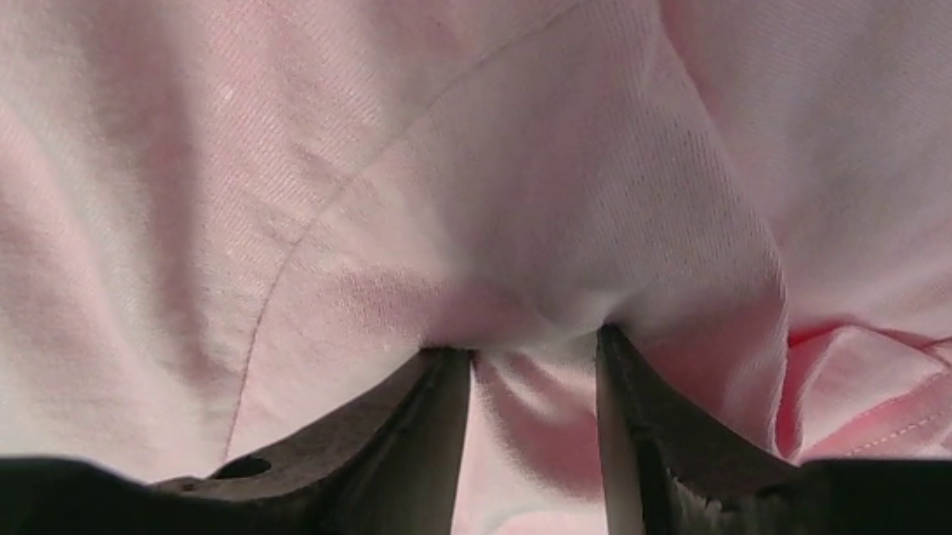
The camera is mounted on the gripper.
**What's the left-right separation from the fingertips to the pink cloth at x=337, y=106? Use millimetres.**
27 millimetres left

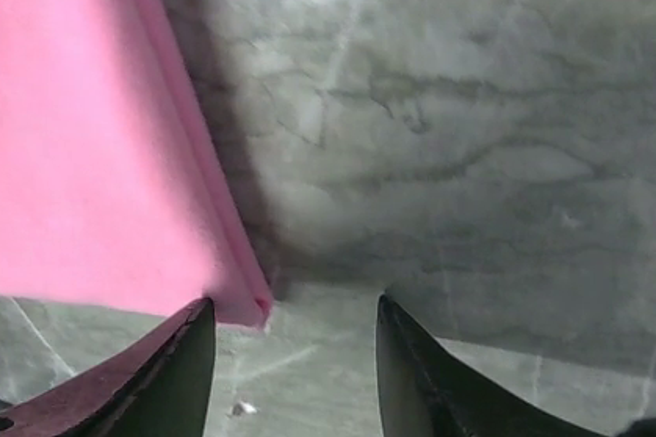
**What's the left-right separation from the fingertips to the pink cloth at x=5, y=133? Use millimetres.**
67 millimetres left

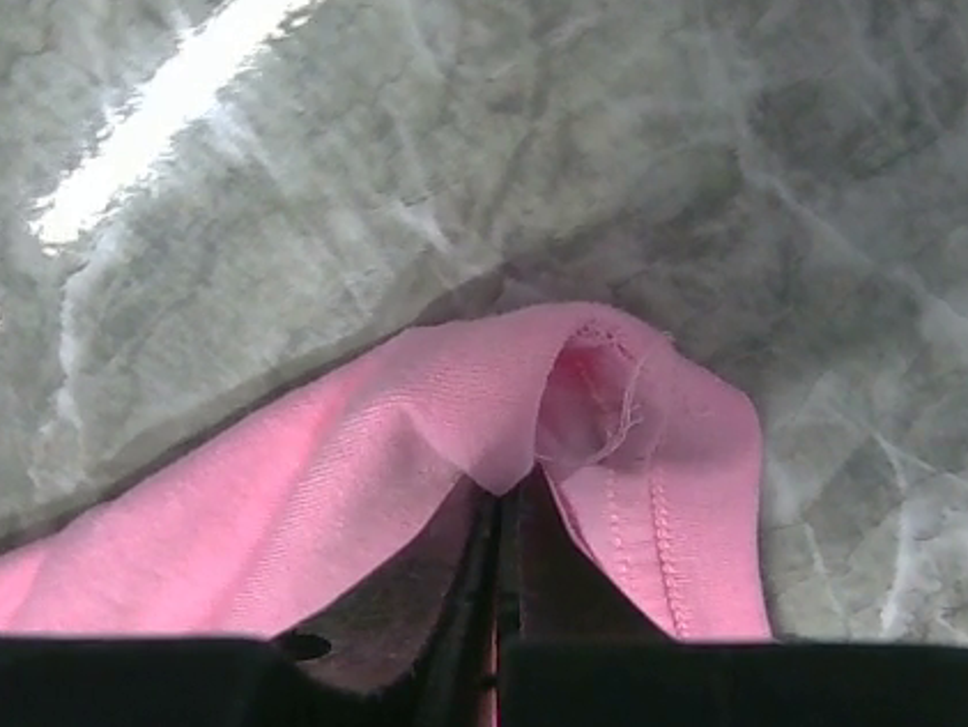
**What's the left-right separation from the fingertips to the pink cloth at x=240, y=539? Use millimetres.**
48 millimetres left

